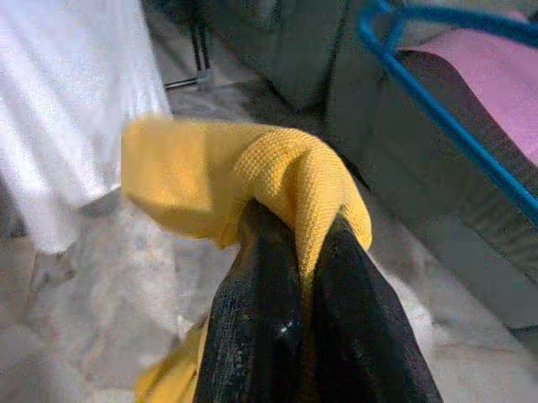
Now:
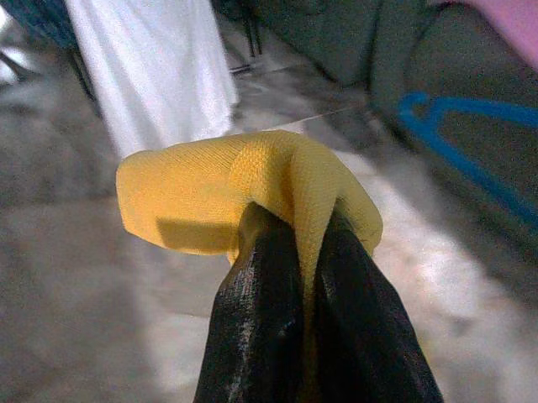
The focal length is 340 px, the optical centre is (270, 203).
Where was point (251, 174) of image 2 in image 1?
moved
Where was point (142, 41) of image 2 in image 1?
[47, 81]
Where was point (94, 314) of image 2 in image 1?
out of view
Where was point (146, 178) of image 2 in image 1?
moved
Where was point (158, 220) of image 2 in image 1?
moved
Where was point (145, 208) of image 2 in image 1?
moved
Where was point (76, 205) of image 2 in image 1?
out of view
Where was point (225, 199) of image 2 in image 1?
moved
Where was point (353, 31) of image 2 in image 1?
[316, 59]
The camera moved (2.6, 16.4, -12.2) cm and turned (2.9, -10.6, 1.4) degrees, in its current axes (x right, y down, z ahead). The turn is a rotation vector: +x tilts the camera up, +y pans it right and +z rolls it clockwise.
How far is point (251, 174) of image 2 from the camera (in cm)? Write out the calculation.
In image 1: it moved, so can't triangulate
Depth ≈ 7.8 cm
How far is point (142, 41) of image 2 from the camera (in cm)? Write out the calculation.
In image 1: (47, 81)
Lens distortion: small
With the camera's turn undone = (47, 81) rotated by (-2.9, 10.6, -1.4) degrees = (128, 115)
Parallax in y = 115 - 41 = 74 px
Pixels from centre = 115 - 203 = -88 px
Depth = (focal length · move down - pixels from centre · move ahead) / parallax = (340 · 16.4 - (-88) · (-12.2)) / 74 = (5576 - 1073.6) / 74 = 4502.4 / 74 = 60.8 cm
